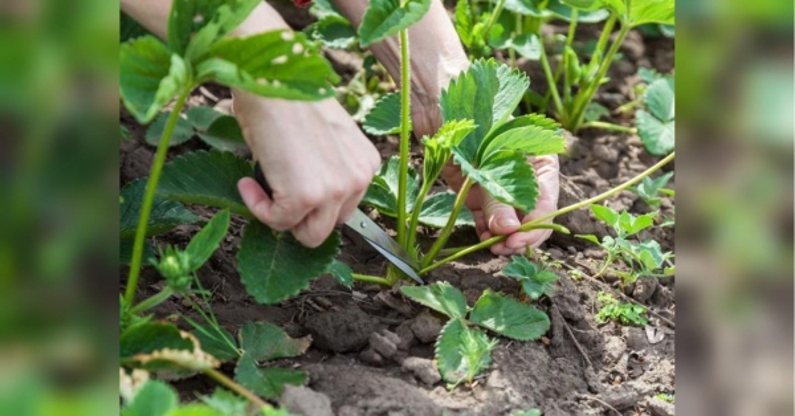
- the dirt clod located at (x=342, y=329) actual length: 0.2 ft
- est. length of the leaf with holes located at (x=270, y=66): 0.3 ft
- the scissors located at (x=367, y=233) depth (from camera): 4.3 ft
